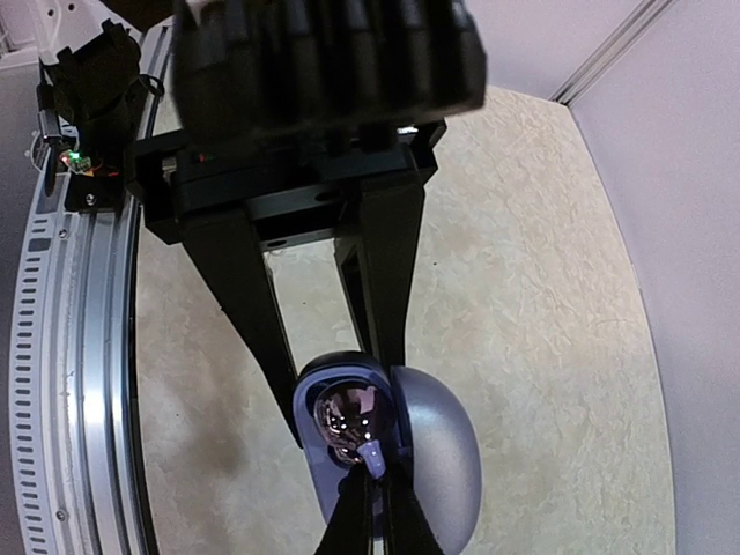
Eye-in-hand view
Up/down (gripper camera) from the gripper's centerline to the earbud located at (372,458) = up
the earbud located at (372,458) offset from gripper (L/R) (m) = left 0.001
